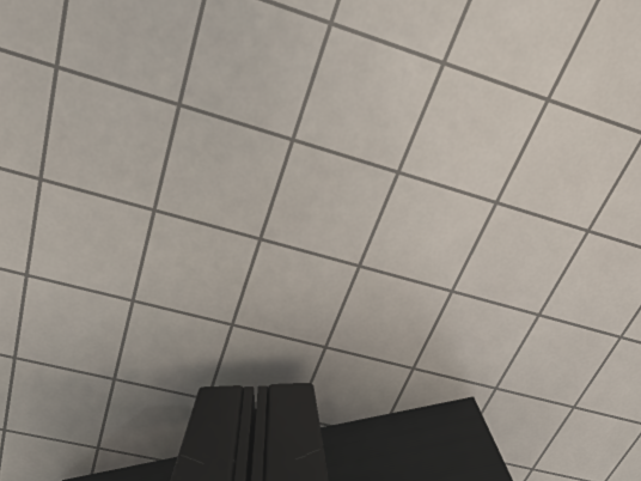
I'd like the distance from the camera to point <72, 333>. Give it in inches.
about 4.8 in

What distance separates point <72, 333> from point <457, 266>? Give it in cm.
about 8.3 cm

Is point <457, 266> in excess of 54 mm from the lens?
yes

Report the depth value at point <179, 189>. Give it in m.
about 0.109 m

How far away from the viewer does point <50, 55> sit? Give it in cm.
about 9.7 cm

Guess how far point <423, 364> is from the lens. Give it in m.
about 0.132 m

